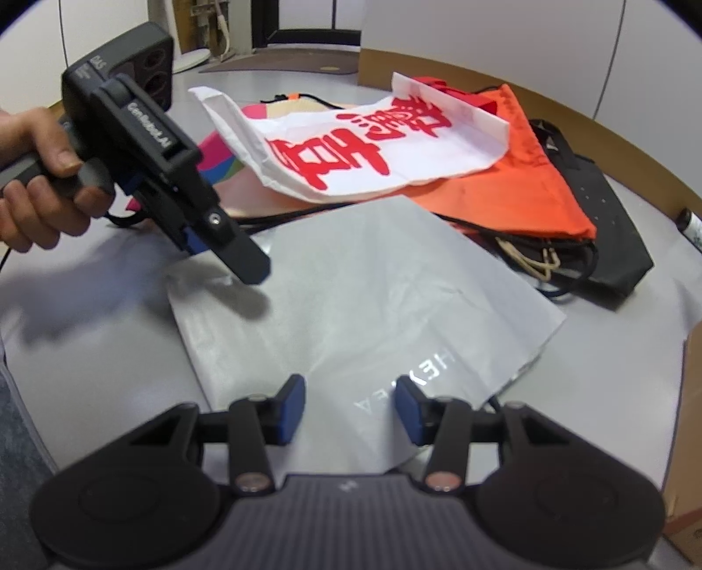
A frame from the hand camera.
Input: Measure the straight-line distance from the spot at pixel (x=313, y=425) to the spot at pixel (x=484, y=286).
(A) 0.122 meters (B) 0.184 meters
Output: A
Input: quick check: the spot at pixel (x=313, y=425) or the spot at pixel (x=219, y=425) closer to cam?
(A) the spot at pixel (x=313, y=425) (B) the spot at pixel (x=219, y=425)
Output: B
Input: For the spot at pixel (x=365, y=194) and the spot at pixel (x=501, y=104), whose distance to the camera is larger?
(A) the spot at pixel (x=365, y=194) (B) the spot at pixel (x=501, y=104)
Output: B
Input: how far between the spot at pixel (x=223, y=55) and the spot at pixel (x=365, y=194)
(A) 1.817 meters (B) 3.582 meters (C) 1.294 meters (D) 2.551 meters
Output: C
Input: How far into the scene is the spot at pixel (x=223, y=55), counting from the camera?
(A) 0.973 meters (B) 1.416 meters
Output: A
Input: How far are the spot at pixel (x=586, y=420) and the spot at pixel (x=501, y=104) from each other?
(A) 0.277 meters (B) 0.424 meters
Output: B
Input: what is distance of the spot at pixel (x=484, y=286) to the camera
(A) 0.092 meters (B) 0.182 meters
Output: B
Input: Give me the range from the camera to the spot at pixel (x=586, y=420).
(A) 0.042 meters (B) 0.085 meters (C) 0.172 meters (D) 0.350 meters
Output: C
